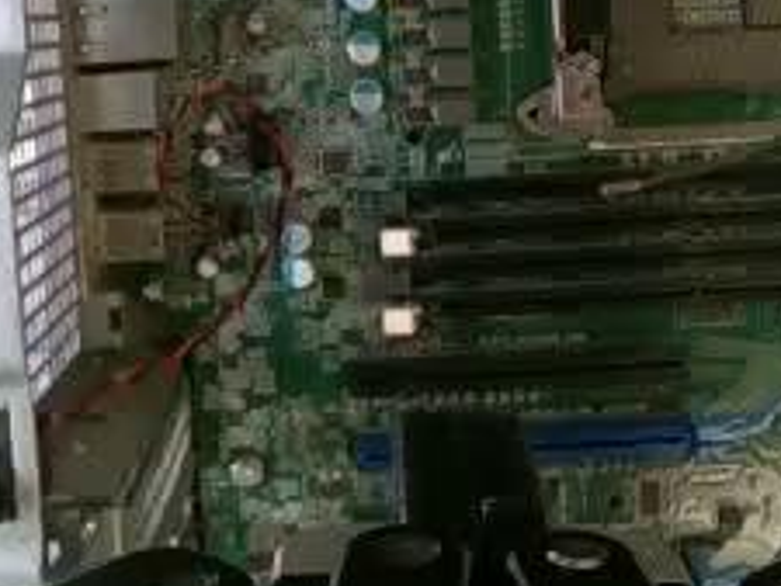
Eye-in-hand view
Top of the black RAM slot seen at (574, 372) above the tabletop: 0.021 m
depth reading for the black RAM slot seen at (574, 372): 0.364 m
